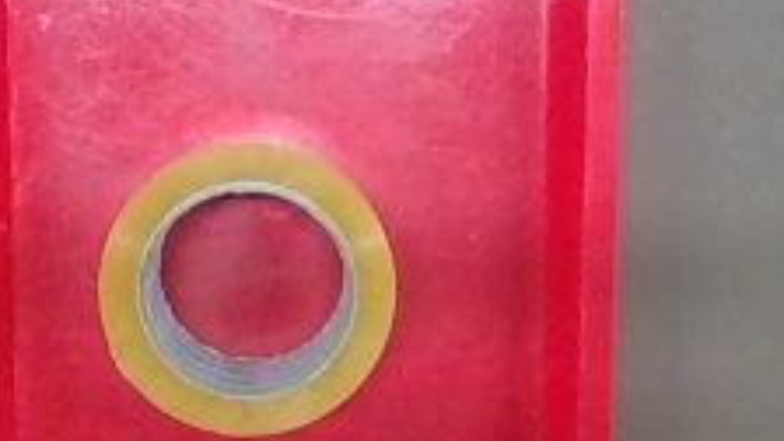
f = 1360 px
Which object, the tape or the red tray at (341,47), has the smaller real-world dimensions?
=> tape
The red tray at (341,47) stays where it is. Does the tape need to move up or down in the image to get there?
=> up
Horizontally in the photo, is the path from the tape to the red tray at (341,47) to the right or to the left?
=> right
